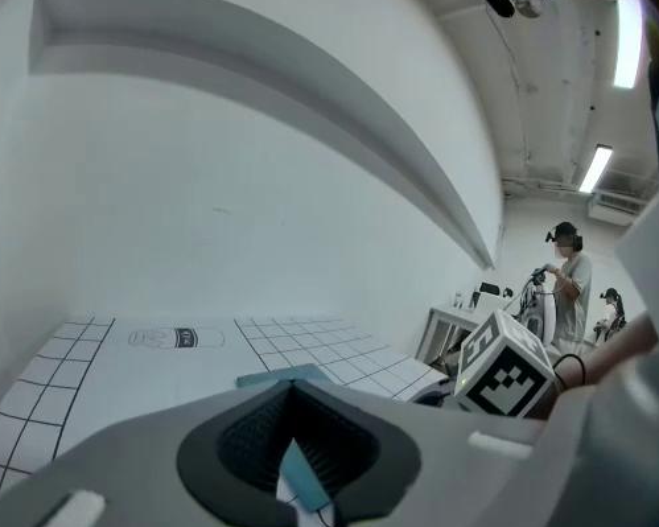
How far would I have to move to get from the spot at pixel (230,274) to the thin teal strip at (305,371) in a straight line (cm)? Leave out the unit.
30.9

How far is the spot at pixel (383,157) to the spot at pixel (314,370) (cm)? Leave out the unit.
83.5

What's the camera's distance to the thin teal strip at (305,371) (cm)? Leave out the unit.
33.4

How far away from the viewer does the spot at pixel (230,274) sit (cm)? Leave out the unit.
47.0

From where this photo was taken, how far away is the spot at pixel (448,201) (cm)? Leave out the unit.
123.1

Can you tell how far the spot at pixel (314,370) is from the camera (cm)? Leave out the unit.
34.9

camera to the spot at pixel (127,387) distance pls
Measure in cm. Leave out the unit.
15.3

